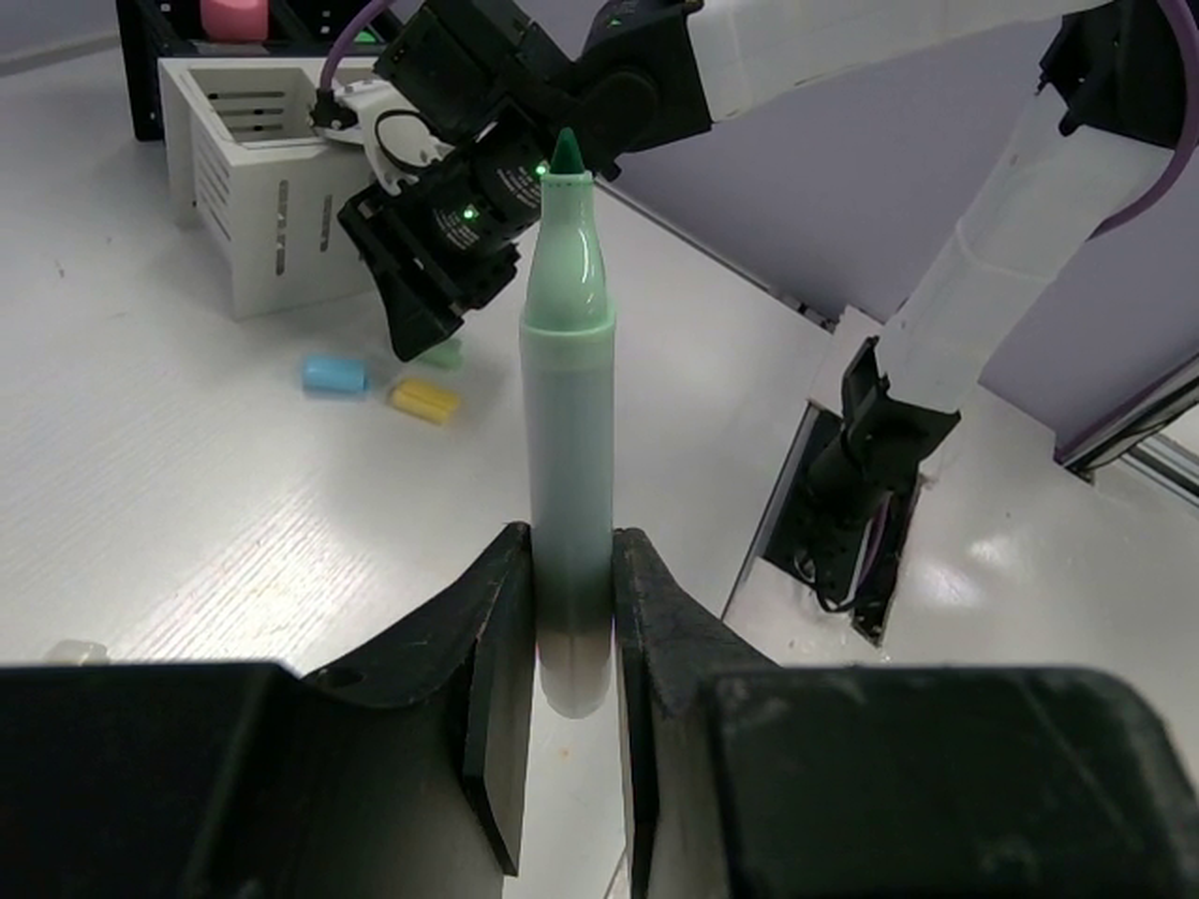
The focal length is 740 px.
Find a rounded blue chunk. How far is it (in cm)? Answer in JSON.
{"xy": [326, 373], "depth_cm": 49.4}
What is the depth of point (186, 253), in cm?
52.8
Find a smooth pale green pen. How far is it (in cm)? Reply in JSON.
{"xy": [568, 323], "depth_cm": 10.4}
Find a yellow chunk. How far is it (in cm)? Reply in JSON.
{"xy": [418, 397], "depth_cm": 51.3}
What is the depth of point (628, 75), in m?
0.35
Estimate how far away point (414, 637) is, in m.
0.09
